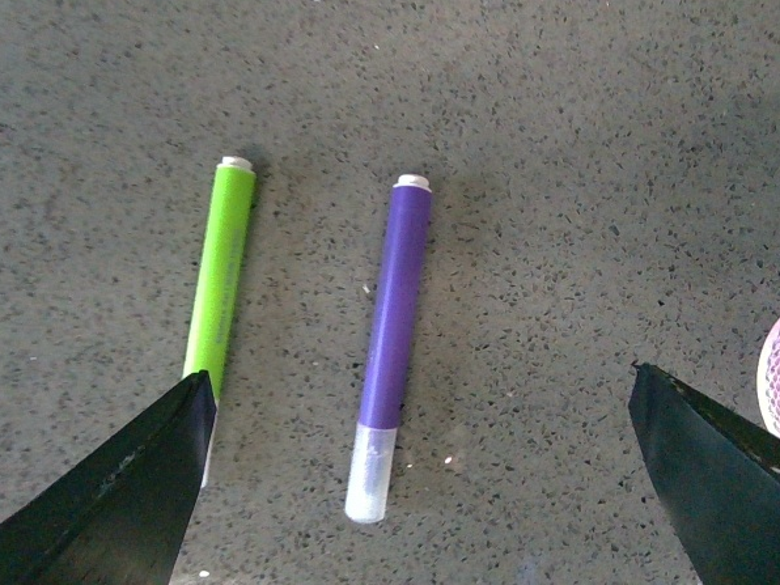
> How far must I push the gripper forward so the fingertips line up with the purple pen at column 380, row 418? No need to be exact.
6 cm or so.
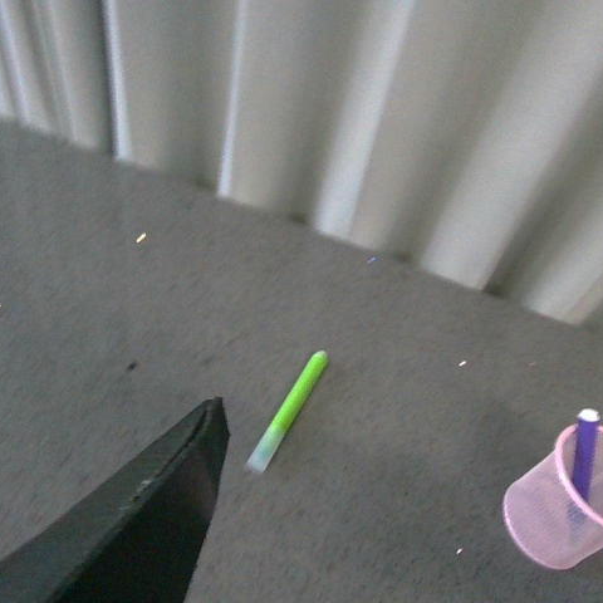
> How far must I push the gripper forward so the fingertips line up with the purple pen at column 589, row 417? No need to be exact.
21 cm or so.
